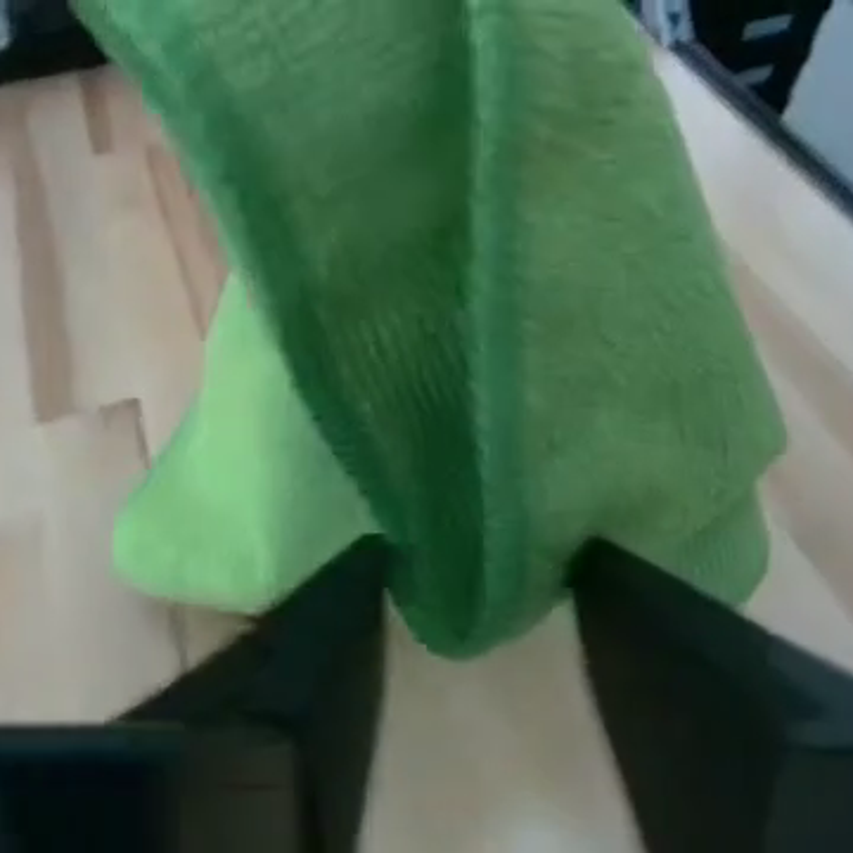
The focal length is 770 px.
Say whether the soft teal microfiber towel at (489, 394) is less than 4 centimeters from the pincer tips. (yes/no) Yes
